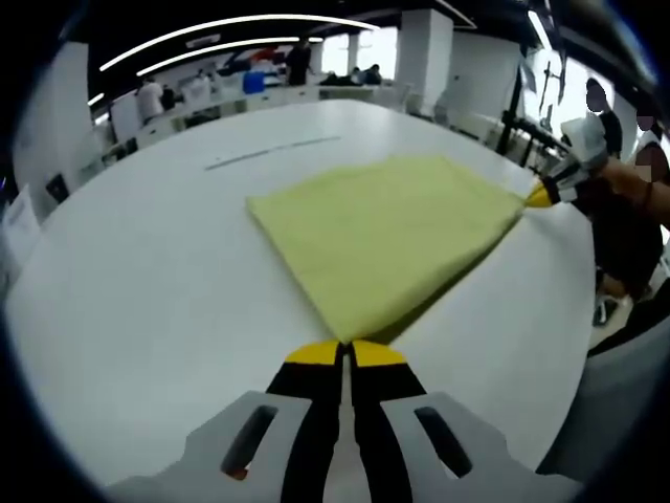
Work out how far the spot at pixel (423,309) is from the camera's viewpoint. 15.1 cm
Work out how far the spot at pixel (485,175) is from the camera's viewpoint. 35.7 cm
Work out how far the spot at pixel (331,147) is from the camera's viewpoint. 38.9 cm
Work out how far the spot at pixel (314,190) is from the camera's viewpoint. 25.8 cm
Work out how far the spot at pixel (425,135) is from the camera's viewpoint. 52.1 cm
